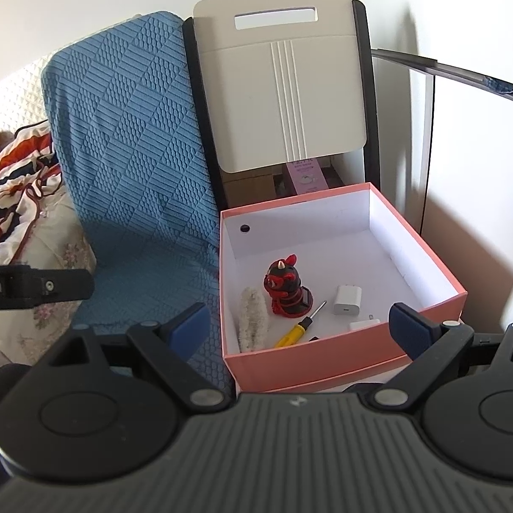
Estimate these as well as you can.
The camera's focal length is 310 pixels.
Question: Point to a pink box, then give the depth in centimeters.
Answer: (337, 351), 33.6 centimeters

Question: Find the yellow-handled screwdriver. Give the pixel, then the depth in centimeters.
Answer: (298, 330), 46.1 centimeters

Question: Width across the white charger block at pixel (348, 299), please. (in centimeters)
Answer: 4.3 centimeters

